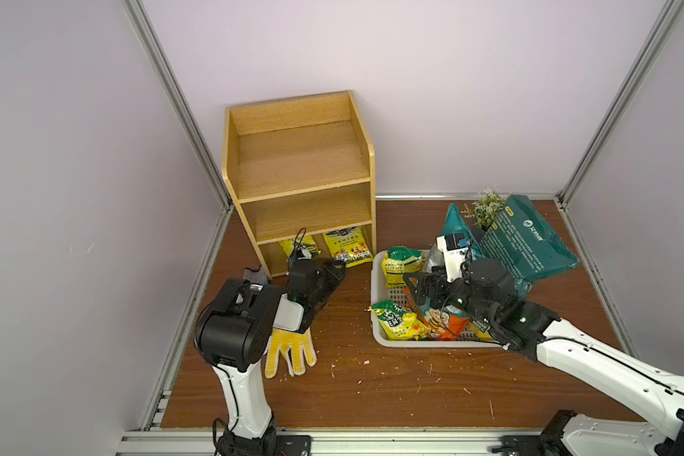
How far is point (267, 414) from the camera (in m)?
0.666
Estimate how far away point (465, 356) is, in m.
0.888
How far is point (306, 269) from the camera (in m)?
0.821
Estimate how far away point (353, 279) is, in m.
1.033
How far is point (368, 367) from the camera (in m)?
0.869
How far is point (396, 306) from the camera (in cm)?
82.7
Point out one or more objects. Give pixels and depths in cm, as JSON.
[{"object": "artificial green plant", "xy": [484, 211], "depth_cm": 96.8}]
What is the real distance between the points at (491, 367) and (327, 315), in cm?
43.6
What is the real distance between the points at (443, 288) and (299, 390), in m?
0.439
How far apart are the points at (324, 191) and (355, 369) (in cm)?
43.8
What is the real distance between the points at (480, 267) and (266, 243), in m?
0.551
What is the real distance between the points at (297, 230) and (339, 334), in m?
0.292
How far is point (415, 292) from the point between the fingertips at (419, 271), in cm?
7.8
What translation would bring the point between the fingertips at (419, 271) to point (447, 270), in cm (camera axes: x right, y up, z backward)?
4.1, 1.2, 9.2
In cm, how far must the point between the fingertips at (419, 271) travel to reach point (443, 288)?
10.3
